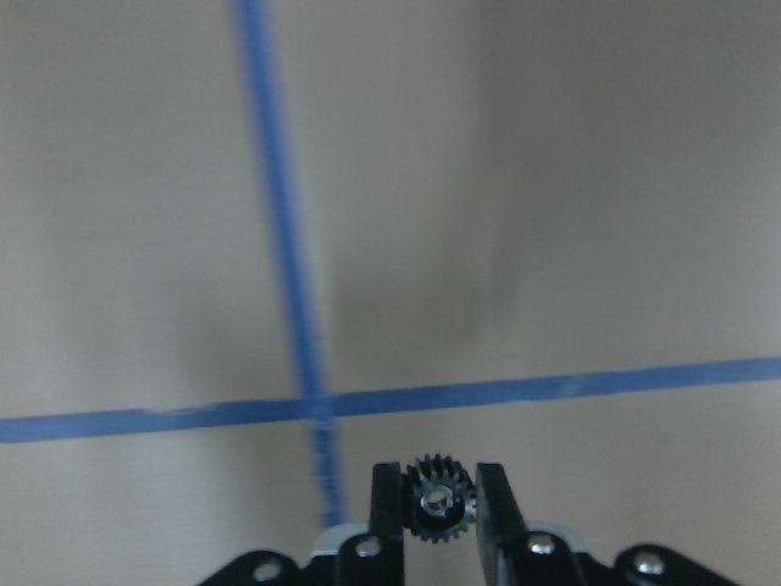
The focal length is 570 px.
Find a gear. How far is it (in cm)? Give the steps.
Pixel: (437, 485)
Edge pixels: (439, 454), (439, 540)
Span in pixels = 540 - 454 = 86 px
Actual span: about 2.2 cm
Distance = focal length * actual span / span in pixels = 570 * 2.2 / 86 = 14.6 cm
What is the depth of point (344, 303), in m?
0.22
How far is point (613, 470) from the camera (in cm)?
24.4
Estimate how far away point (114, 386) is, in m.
0.22
